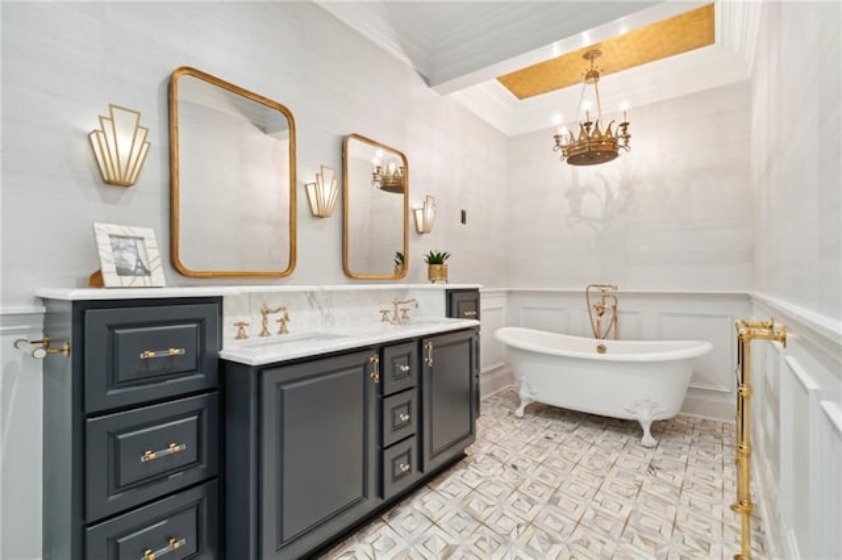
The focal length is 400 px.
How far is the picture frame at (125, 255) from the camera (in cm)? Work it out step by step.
Endpoints: (98, 255), (160, 255)
Real size ≈ 24.2 cm
Size in the image = 160 - 98 = 62 px
Distance = focal length · real size / size in the image = 400 · 24.2 / 62 = 156.1 cm
